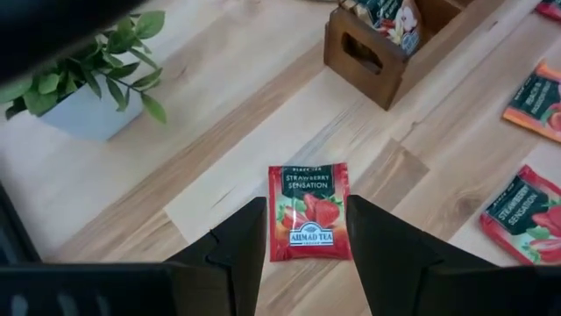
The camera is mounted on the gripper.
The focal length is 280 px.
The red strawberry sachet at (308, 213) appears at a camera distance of 22.1 cm.
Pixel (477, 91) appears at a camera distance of 24.5 cm.
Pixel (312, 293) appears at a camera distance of 20.7 cm.
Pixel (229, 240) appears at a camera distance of 7.0 cm.
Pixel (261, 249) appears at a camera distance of 9.2 cm.
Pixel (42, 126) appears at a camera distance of 28.3 cm.
